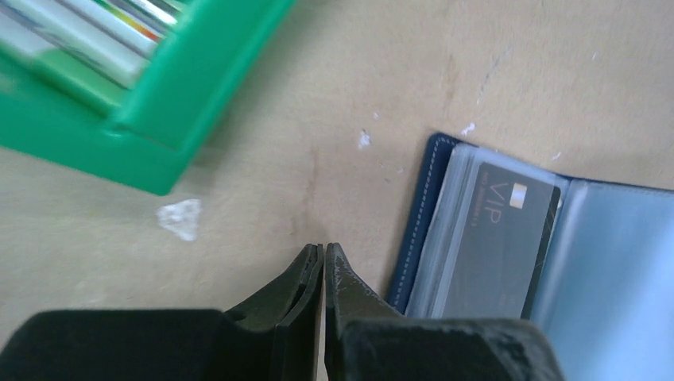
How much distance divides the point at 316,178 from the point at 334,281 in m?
0.064

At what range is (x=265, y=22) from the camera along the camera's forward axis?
0.364 ft

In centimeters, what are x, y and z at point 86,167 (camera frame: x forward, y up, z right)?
(8.7, 0.7, -6.6)

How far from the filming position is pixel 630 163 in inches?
7.67

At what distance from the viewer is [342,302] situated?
0.082 m

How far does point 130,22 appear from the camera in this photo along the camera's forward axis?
0.120m

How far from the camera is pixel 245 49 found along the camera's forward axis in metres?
0.109

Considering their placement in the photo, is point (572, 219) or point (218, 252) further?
point (572, 219)

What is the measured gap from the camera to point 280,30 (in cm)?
14.4

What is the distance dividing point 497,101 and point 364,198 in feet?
0.279

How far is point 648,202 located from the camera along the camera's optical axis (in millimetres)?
153

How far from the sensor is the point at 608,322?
154 millimetres

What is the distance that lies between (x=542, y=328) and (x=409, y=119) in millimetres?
126

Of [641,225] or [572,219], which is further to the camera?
[572,219]

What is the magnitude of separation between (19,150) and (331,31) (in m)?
0.118

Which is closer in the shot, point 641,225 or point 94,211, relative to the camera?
point 94,211

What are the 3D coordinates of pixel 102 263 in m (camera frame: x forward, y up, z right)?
(0.134, -0.028, -0.095)

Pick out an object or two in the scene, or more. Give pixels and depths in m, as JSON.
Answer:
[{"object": "green bin", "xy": [143, 151], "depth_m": 0.097}]
